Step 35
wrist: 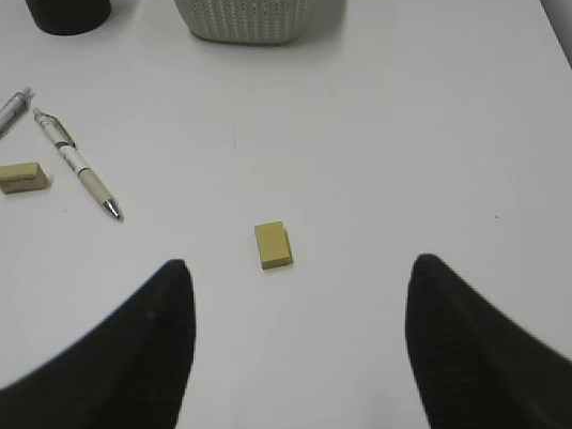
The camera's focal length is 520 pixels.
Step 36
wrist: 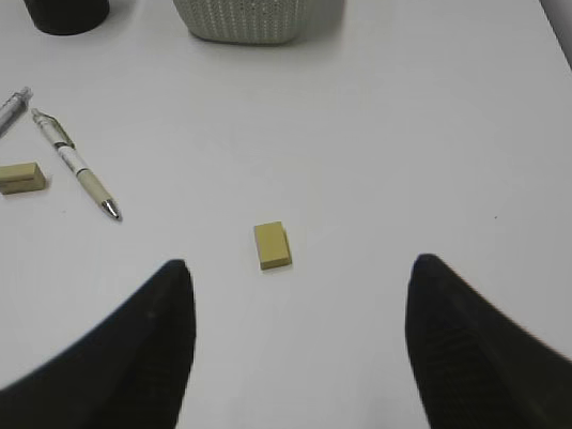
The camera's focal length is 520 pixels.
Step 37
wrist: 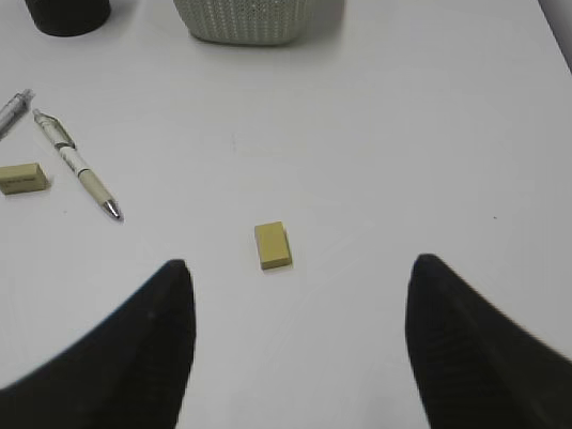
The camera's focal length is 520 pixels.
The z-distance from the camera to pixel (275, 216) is 40.6 centimeters.
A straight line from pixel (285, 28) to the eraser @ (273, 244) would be 23.7 centimeters long.
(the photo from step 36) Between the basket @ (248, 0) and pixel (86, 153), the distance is 19.6 centimeters.
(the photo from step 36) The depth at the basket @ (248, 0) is 46.9 centimeters.
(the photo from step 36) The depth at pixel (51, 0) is 50.7 centimeters.
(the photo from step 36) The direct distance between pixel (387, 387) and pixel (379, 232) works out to 11.3 centimeters.
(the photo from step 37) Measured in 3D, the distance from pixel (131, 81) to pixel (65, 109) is 6.4 centimeters.
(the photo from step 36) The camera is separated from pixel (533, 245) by 38.5 centimeters.
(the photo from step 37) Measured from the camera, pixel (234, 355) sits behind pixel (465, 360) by 25.8 centimeters.
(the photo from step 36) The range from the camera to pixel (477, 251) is 38.3 centimeters.
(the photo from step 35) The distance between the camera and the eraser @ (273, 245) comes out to 37.8 centimeters.
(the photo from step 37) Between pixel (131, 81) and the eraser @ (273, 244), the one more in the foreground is the eraser @ (273, 244).
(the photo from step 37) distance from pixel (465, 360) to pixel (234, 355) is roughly 27.4 centimeters
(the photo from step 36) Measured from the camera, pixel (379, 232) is 39.4 centimeters away.
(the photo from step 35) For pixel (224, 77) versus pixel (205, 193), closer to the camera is pixel (205, 193).
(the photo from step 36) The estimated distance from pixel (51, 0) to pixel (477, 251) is 44.9 centimeters.
